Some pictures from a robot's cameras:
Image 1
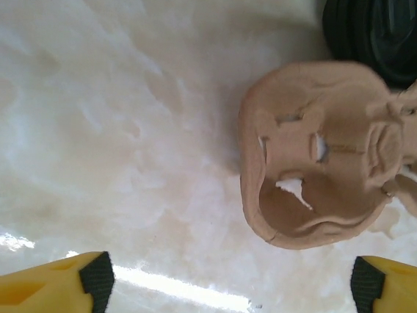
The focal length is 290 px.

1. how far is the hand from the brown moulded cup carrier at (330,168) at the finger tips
Distance is 14.2 centimeters.
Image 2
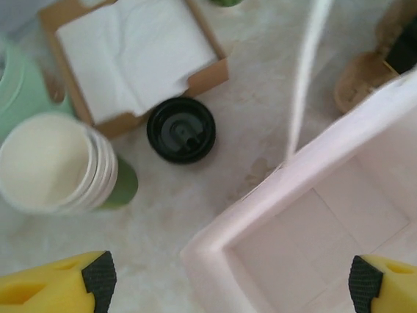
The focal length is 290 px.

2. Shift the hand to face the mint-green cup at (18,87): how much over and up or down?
Move 21.8 centimeters to the left and 1.3 centimeters up to align with the mint-green cup at (18,87).
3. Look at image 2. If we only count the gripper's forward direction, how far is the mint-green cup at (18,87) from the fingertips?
22.5 centimeters ahead.
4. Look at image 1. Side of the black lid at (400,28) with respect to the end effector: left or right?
I'm going with right.
